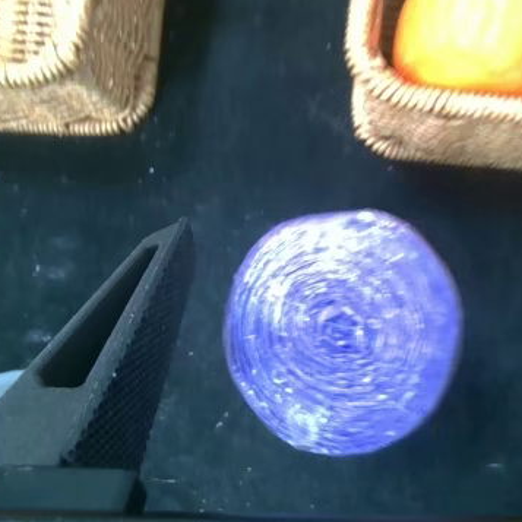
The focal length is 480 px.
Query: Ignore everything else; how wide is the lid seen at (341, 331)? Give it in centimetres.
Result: 6.3
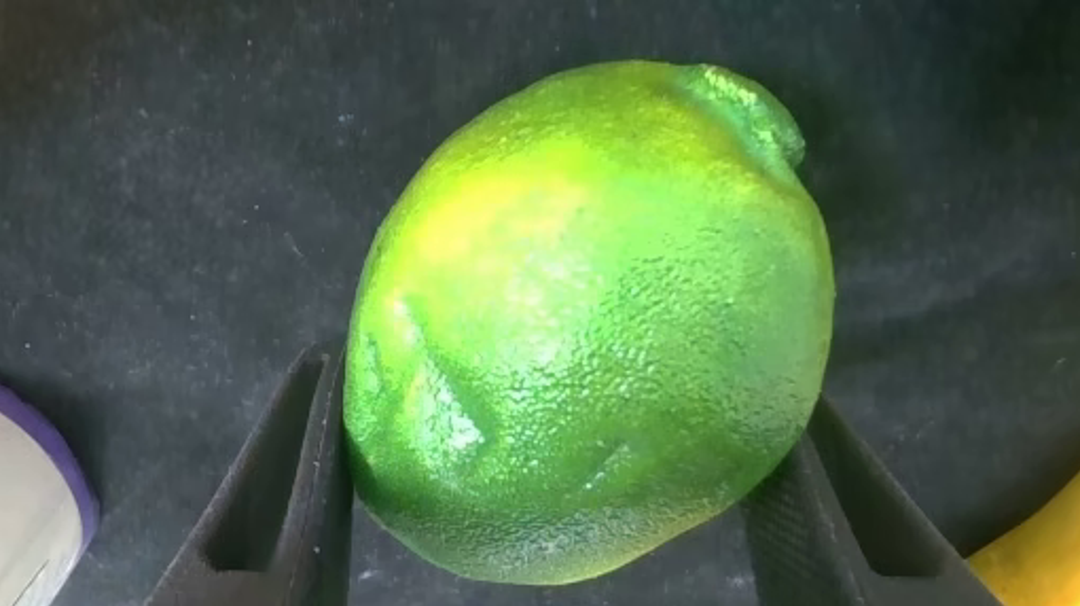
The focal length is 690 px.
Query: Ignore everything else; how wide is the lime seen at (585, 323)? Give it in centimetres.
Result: 6.5
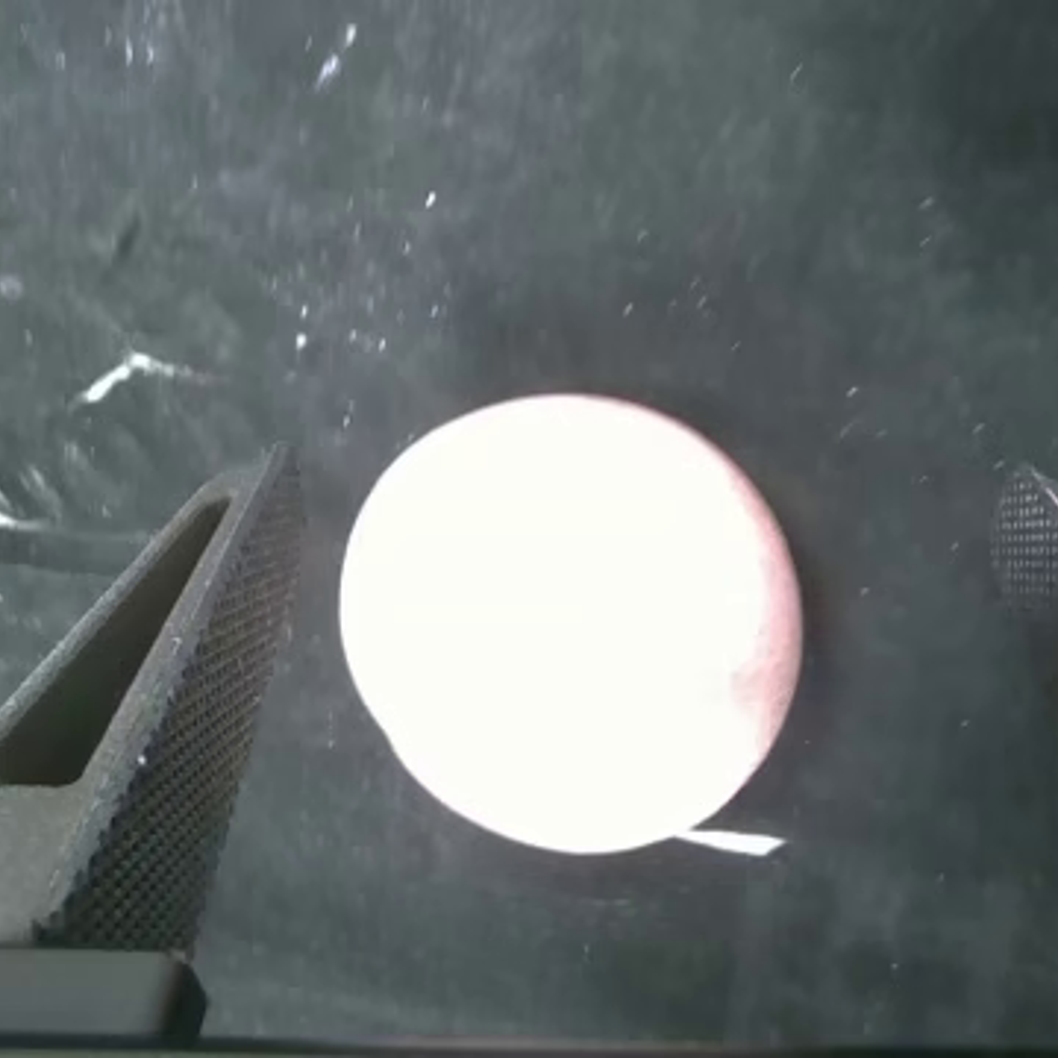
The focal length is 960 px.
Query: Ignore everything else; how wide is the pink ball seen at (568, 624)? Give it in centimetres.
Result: 6.3
